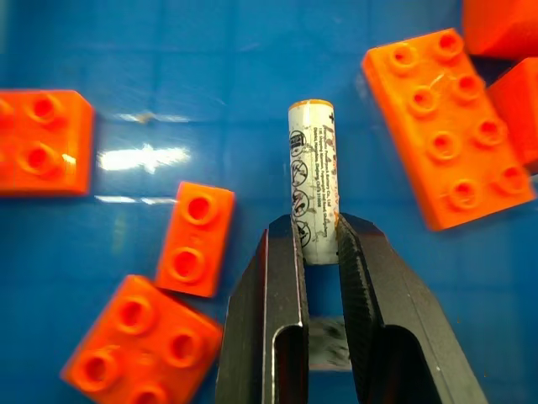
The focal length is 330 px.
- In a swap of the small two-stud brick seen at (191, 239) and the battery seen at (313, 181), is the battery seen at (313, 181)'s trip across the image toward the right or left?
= left
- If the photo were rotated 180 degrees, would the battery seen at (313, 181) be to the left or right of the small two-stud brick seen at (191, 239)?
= left
